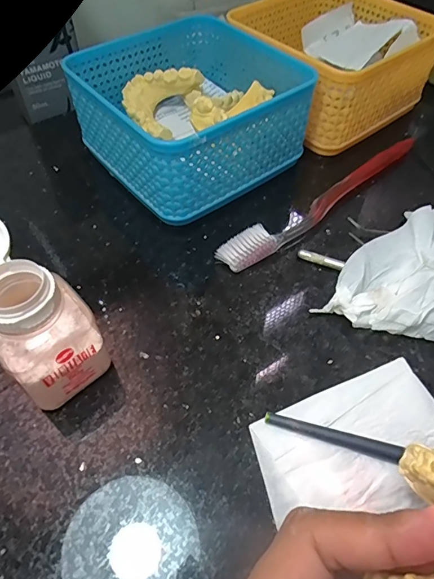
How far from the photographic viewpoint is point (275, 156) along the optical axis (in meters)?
0.29

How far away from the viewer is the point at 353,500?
17.5cm

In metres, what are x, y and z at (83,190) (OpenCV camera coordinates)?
(-0.094, -0.070, 0.294)

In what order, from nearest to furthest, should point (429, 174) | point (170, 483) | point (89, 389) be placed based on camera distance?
point (170, 483)
point (89, 389)
point (429, 174)

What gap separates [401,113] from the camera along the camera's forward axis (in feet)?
1.15

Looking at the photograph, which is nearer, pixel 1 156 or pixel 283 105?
pixel 283 105

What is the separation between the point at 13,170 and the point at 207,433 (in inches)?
9.50

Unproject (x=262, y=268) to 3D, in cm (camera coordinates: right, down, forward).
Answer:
(2.8, -1.3, 25.4)

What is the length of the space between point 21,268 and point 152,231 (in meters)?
0.11

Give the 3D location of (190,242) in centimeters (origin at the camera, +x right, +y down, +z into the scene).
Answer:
(-1.7, -3.0, 26.7)

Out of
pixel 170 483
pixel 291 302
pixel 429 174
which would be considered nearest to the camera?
pixel 170 483

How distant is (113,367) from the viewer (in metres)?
0.21

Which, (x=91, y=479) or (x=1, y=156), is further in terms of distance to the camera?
(x=1, y=156)

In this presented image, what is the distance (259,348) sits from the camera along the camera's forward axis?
0.22 metres

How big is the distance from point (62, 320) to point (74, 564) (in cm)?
10.0

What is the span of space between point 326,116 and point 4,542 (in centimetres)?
30.7

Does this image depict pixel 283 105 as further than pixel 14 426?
Yes

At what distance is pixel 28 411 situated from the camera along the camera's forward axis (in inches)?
7.90

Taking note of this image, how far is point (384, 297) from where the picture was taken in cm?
21.7

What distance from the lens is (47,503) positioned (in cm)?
17.7

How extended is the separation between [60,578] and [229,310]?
0.14 m

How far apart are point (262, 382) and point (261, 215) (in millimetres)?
121

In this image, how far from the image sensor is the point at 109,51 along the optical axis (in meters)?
0.30
